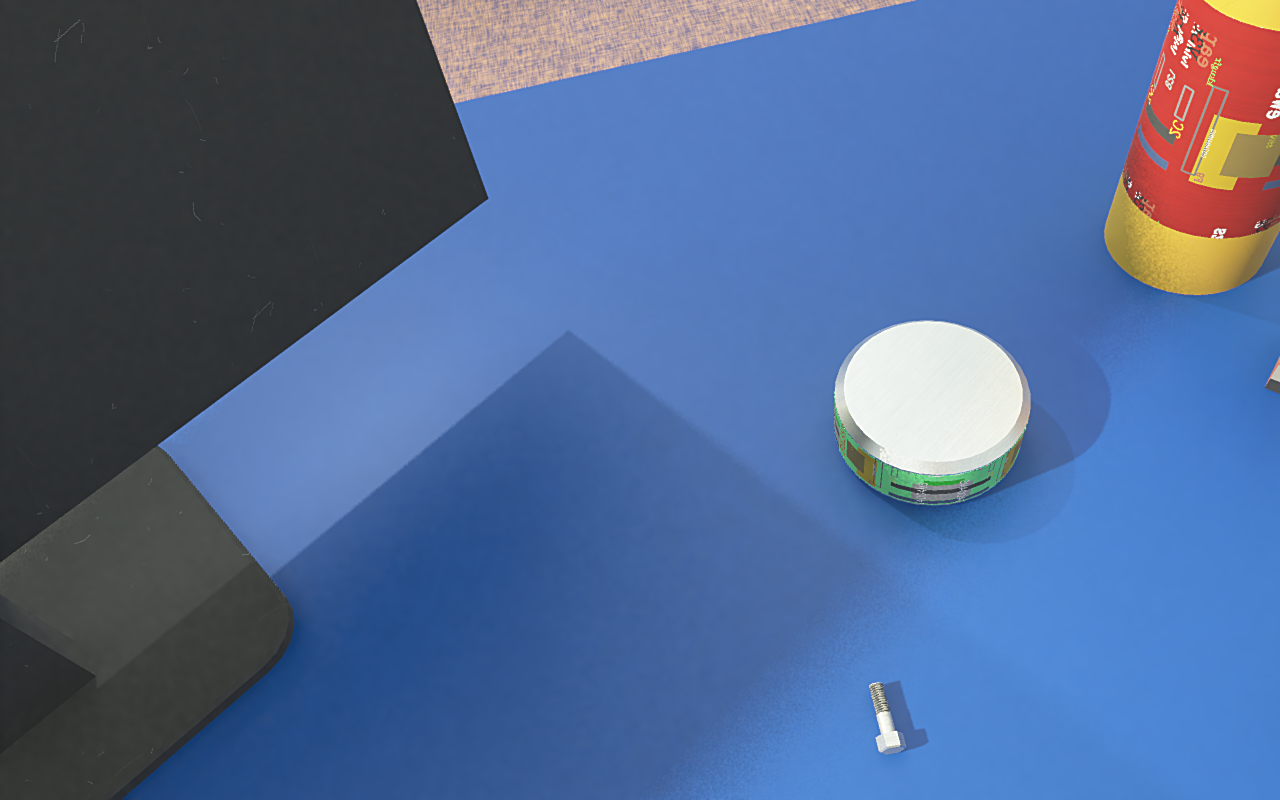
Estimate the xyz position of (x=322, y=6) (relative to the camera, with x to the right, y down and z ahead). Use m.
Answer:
(-0.122, -0.152, 0.385)

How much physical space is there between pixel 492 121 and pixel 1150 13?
42.1 centimetres

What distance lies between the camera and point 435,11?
214.1 centimetres

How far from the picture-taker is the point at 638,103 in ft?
2.120

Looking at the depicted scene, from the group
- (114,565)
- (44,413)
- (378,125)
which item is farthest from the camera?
(114,565)

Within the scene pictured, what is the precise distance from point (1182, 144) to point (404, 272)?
40.7 centimetres

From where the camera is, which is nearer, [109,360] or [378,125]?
[109,360]

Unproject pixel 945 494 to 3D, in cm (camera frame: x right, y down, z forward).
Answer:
(13.4, 4.2, 43.9)

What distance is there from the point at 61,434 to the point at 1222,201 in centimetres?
50.8

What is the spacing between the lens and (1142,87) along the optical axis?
587 mm

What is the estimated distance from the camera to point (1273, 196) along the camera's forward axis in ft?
1.459

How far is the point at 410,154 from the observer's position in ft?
1.488

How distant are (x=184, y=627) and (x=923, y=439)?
345mm

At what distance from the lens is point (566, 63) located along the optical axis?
1.968m

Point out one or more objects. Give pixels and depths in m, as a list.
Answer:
- can (930,412): 0.440 m

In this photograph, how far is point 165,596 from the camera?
1.548ft

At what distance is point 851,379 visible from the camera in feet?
1.495

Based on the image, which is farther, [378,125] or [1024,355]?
[1024,355]
